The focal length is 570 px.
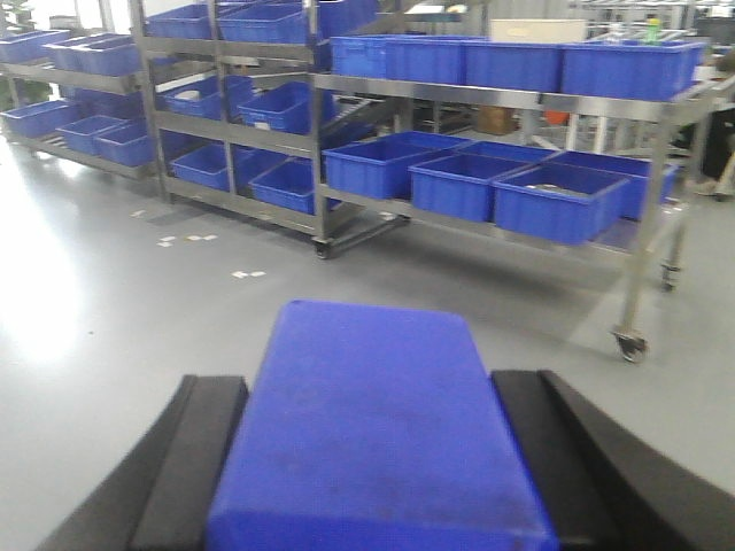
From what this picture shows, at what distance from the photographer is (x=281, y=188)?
3100 mm

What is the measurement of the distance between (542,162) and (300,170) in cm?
135.9

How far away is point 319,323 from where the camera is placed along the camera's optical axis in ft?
0.397

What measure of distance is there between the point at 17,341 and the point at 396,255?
1.603m

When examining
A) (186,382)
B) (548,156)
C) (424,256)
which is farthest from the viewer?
(424,256)

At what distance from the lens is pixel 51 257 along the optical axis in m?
2.759

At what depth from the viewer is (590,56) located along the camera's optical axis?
181.6cm

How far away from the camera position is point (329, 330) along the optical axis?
0.118m

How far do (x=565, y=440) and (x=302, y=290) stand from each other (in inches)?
92.30

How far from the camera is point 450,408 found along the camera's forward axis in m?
0.096

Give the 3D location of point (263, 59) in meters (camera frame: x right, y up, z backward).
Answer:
(-0.472, 0.911, -2.644)

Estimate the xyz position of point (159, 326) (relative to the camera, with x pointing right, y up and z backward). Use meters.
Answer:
(-0.782, -0.268, -2.163)

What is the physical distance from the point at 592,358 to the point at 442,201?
0.768 m

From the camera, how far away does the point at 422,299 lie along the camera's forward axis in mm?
2354

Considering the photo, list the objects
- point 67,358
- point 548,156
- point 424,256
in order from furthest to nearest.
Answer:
point 424,256 > point 548,156 > point 67,358

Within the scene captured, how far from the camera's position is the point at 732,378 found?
1.853m

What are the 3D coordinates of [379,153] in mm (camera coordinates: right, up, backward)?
(65, 493, -2728)

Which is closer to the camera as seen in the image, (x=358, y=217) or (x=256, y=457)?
(x=256, y=457)

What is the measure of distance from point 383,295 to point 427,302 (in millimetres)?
192

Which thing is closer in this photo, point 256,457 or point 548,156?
point 256,457

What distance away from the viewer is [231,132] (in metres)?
2.936

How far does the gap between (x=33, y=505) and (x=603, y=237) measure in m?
1.848
